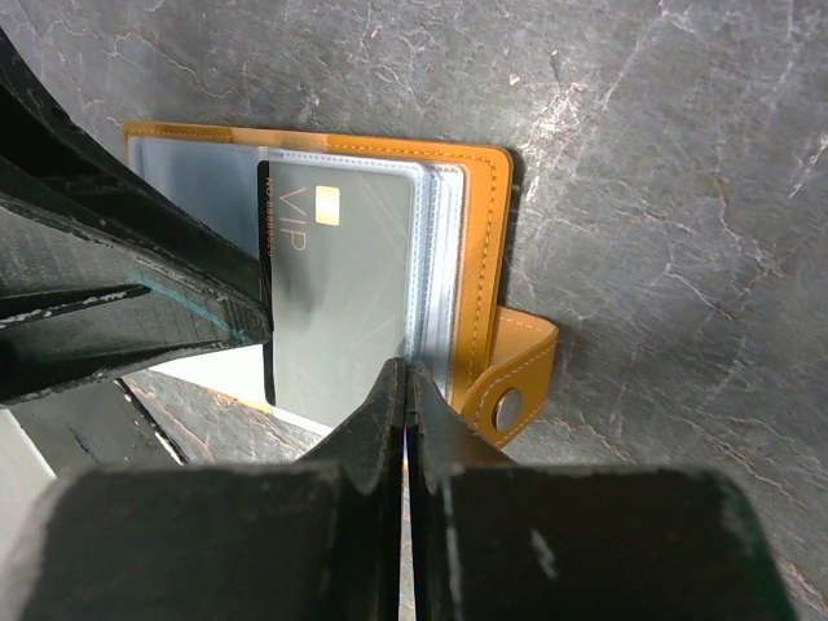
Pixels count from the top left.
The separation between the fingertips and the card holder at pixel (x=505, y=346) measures 31 mm.
